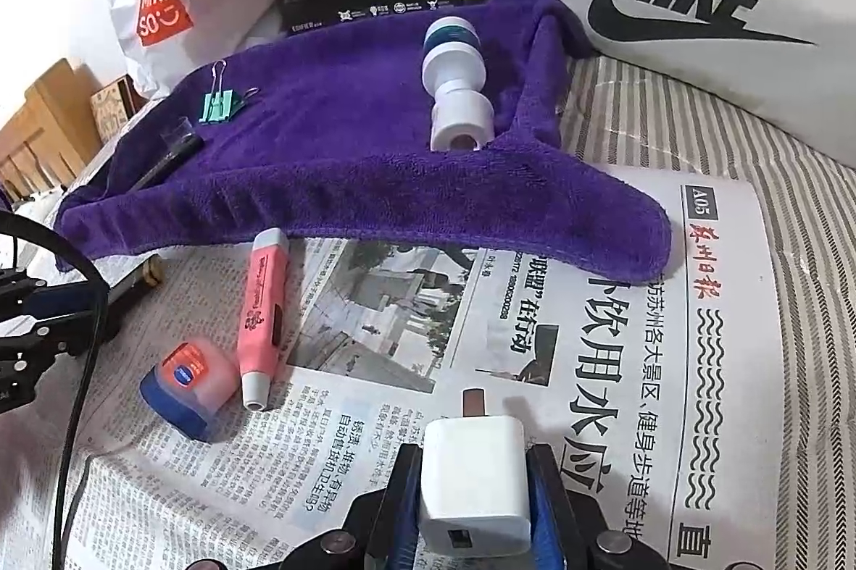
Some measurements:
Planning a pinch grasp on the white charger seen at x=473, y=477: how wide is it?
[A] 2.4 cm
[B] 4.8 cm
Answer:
A
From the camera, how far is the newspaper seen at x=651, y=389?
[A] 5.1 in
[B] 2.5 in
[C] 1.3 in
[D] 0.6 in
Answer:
A
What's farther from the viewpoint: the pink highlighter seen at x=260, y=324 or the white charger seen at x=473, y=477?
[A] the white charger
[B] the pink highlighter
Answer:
B
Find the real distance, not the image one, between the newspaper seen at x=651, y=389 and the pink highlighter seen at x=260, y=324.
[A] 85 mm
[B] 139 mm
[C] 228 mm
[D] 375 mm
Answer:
B
